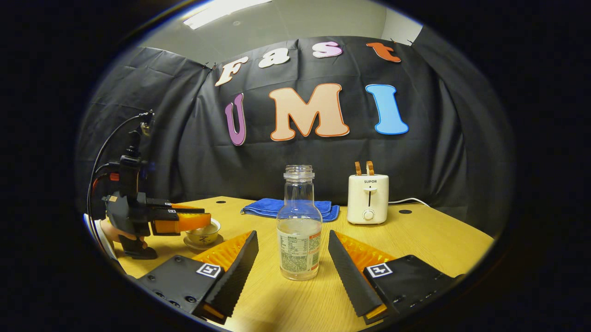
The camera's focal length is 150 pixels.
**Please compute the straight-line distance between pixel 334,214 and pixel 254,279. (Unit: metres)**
0.381 m.

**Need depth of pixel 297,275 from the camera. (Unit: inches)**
6.6 in.

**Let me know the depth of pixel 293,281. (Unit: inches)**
6.8 in.

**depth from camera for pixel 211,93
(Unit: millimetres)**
913 mm.

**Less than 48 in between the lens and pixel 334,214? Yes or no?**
Yes.

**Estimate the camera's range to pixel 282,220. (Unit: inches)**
6.8 in.

